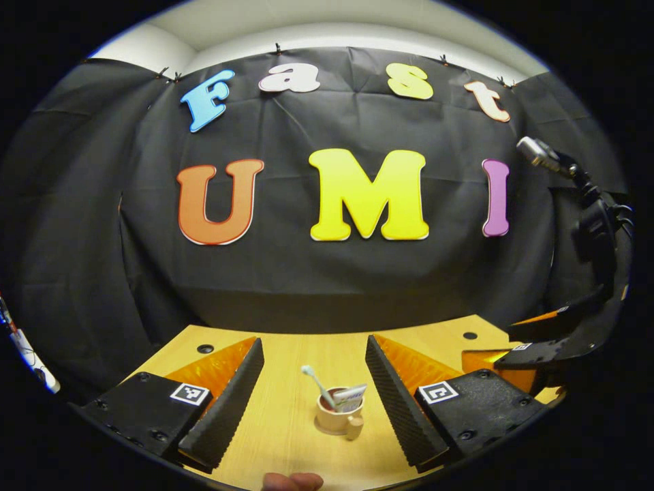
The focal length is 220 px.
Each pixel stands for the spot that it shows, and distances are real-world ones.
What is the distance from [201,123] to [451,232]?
0.97 meters

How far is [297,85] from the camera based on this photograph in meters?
0.57

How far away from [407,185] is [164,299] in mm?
914

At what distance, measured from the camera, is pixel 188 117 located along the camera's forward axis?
0.56 meters

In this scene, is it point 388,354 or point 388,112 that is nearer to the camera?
point 388,354

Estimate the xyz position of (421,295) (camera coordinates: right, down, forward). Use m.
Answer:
(0.314, 0.187, 0.650)

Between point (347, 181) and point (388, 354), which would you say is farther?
point (347, 181)

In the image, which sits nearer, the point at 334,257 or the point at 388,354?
the point at 388,354

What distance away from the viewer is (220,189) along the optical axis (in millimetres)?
587

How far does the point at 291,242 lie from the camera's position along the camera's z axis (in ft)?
2.01

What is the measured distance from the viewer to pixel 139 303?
0.53 m

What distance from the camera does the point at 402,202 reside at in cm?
60.0

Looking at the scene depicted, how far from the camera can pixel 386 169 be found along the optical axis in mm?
587

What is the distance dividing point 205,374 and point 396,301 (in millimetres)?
643

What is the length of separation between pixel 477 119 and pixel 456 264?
2.174 feet

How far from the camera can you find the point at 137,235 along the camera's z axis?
52.5cm

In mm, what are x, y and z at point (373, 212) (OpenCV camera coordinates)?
(135, -108, 604)
